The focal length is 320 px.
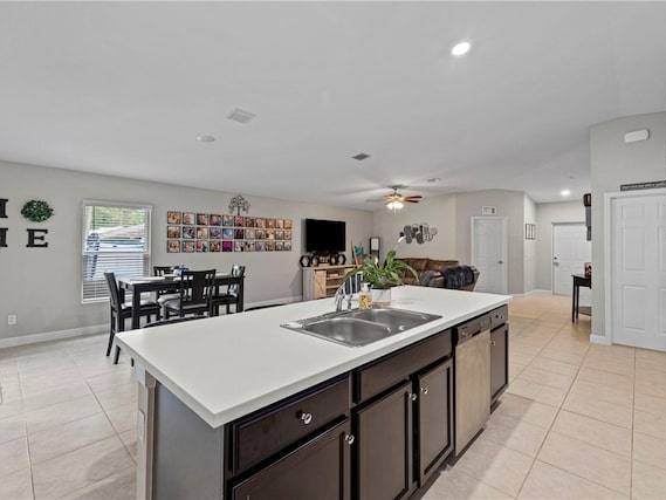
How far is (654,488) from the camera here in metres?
1.66

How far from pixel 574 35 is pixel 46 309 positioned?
6493 mm

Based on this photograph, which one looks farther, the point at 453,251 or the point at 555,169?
the point at 453,251

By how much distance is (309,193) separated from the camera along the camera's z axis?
6997 mm

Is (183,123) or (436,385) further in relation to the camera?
(183,123)

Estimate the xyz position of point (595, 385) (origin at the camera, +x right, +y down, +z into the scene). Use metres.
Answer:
(2.34, 1.21, 2.86)

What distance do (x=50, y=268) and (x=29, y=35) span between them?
12.2ft

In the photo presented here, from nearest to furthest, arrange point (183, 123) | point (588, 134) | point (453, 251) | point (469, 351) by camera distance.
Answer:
1. point (469, 351)
2. point (183, 123)
3. point (588, 134)
4. point (453, 251)

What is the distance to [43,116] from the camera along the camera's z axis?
2970 mm

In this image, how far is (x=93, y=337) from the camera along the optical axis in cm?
463

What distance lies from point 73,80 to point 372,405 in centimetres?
301

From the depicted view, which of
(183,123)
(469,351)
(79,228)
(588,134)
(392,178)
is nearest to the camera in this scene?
(469,351)

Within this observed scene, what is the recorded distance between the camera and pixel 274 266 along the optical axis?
7.42 meters

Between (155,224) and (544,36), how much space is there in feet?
18.7

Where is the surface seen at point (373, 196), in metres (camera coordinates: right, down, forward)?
(0.97, -1.27, 7.60)

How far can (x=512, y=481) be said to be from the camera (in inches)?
68.0

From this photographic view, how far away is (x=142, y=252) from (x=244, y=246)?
195 centimetres

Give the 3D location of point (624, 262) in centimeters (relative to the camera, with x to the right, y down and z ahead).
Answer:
(350, 15, 384)

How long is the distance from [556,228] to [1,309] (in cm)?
1114

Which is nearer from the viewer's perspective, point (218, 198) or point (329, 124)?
point (329, 124)

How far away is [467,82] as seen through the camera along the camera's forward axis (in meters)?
2.65

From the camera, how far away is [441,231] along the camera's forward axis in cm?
839

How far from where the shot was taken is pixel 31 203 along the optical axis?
4.36m
